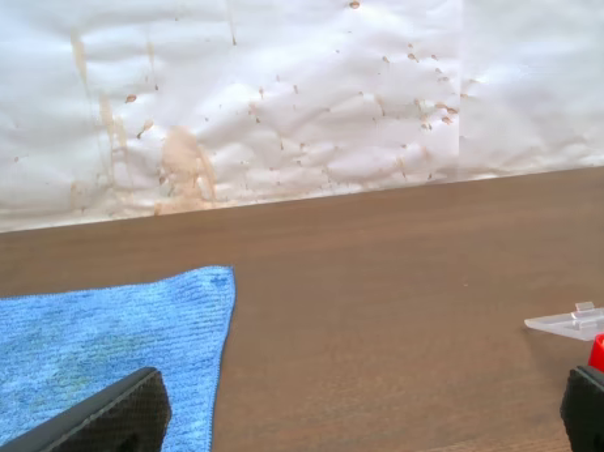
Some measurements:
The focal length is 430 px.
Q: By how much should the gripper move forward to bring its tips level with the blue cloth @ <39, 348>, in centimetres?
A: 19.3 cm
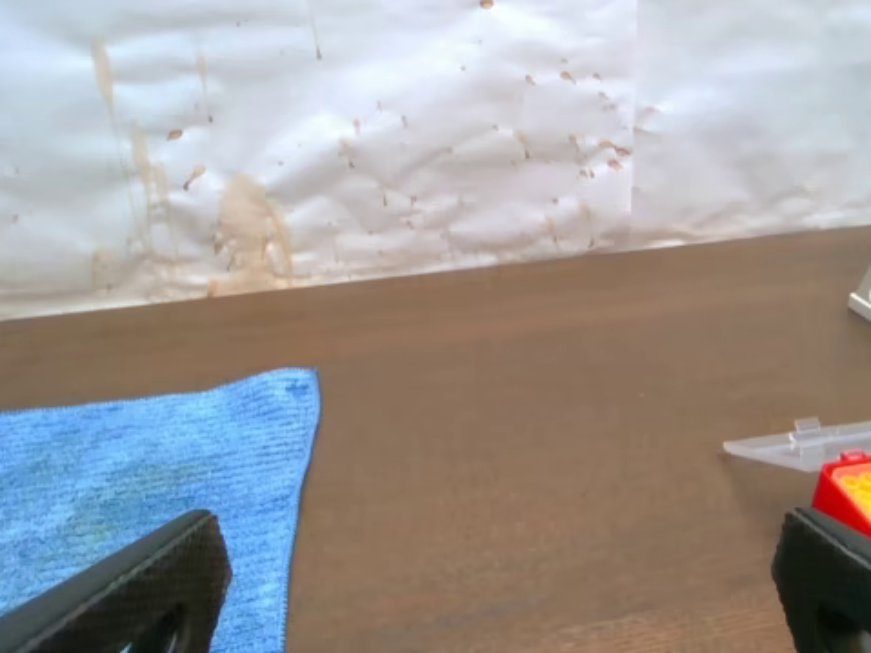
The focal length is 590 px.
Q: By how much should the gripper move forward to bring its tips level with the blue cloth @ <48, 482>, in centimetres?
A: 19.3 cm
